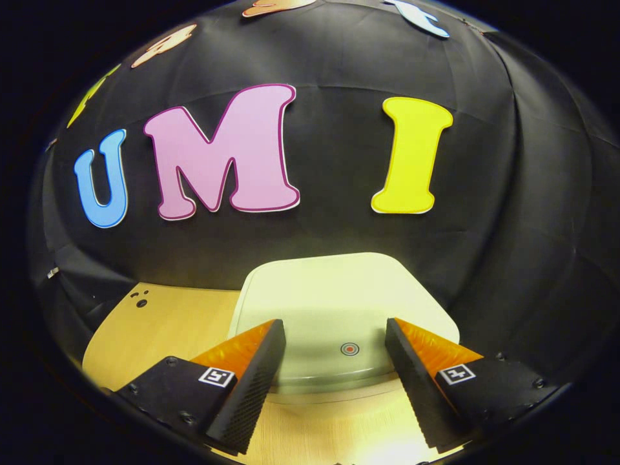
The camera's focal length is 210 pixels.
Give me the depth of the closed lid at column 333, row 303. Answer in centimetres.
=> 19.7 cm
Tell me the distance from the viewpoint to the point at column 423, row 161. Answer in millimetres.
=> 371 mm
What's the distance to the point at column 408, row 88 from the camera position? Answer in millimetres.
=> 289 mm
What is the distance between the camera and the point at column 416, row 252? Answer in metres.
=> 0.515 m
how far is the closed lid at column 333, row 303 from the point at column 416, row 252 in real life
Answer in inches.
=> 16.4 in
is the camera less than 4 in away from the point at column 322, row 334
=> Nope
